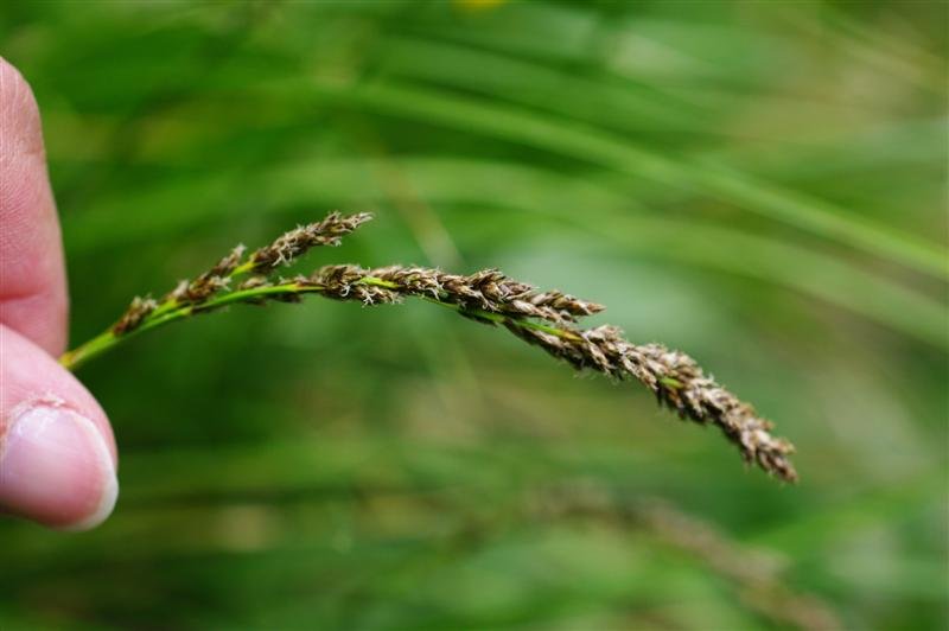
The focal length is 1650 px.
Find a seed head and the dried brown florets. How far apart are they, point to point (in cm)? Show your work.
Seed head: at (306, 240), depth ≈ 17.5 cm
Dried brown florets: at (488, 307), depth ≈ 16.9 cm
Difference across the image ≈ 2.1 cm
Depth difference = 17.5 - 16.9 = 0.6 cm
Straight-line distance = √(difference across the image² + depth difference²) = √(2.1² + 0.6²) = 2.2 cm
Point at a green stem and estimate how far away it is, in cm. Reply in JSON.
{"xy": [255, 295], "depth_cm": 17.9}
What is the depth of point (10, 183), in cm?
19.1
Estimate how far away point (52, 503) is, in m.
0.201
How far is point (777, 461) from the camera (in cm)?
18.1
